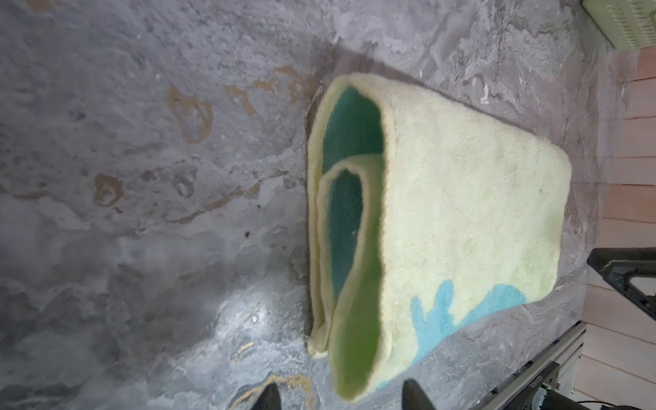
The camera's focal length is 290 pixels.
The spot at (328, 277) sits 13.5 centimeters from the camera.
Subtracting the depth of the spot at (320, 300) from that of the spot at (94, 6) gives -5.3 centimeters.
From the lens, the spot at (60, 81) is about 8.3 centimeters away.
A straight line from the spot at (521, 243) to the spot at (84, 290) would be 26.2 centimeters long.
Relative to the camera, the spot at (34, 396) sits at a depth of 8.4 centimeters.
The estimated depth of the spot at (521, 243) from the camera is 22.0 centimeters.
